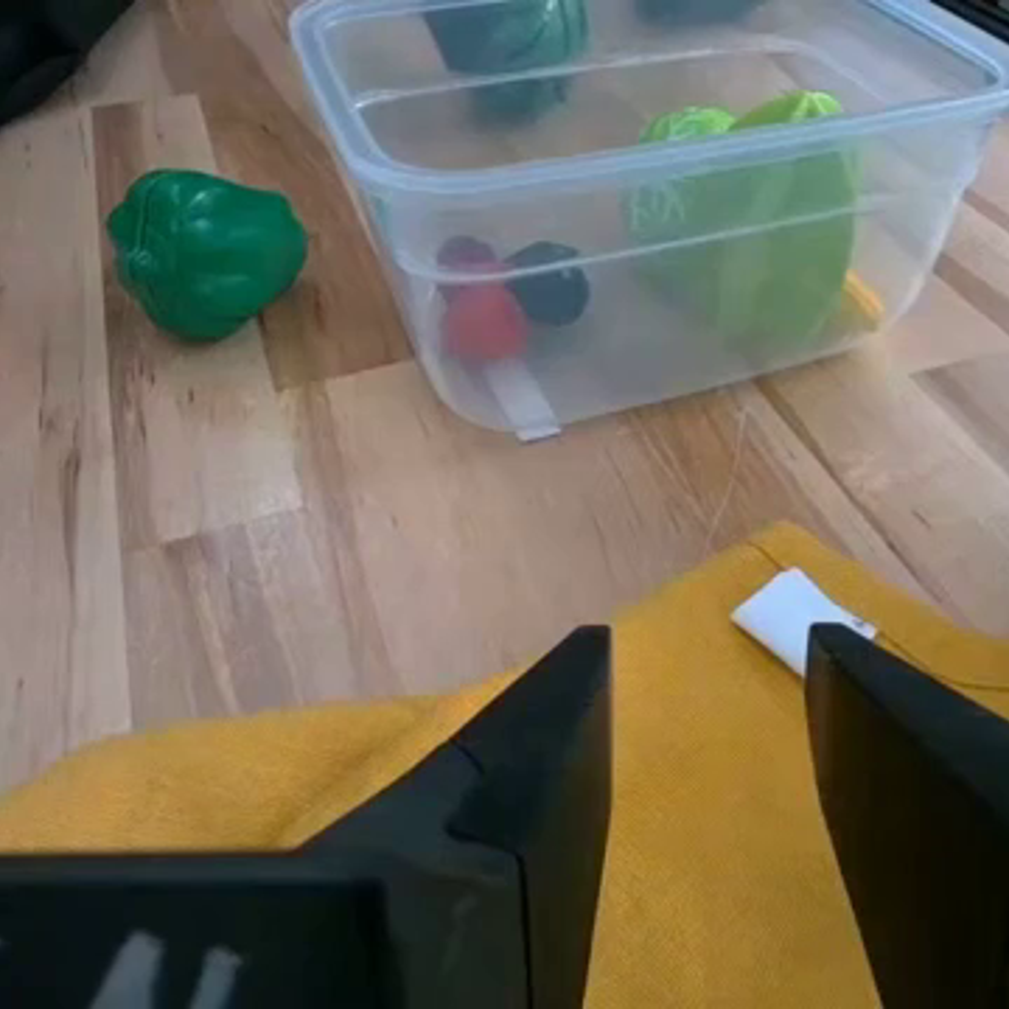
Prompt: If a robot used the small white tag at (788,606)'s position as its estimate of where the green toy pepper at (208,234) is, which way would that estimate be off in the image, left or right?
Response: Right.

Prompt: If the arm slides the green toy pepper at (208,234) to the left in the image, does that move it toward or away from the small white tag at (788,606)?
Response: Away from.

Prompt: Suppose a sheet of paper hides the photo's right half. Would most of the yellow cloth at (724,920) be hidden?
Response: Yes.

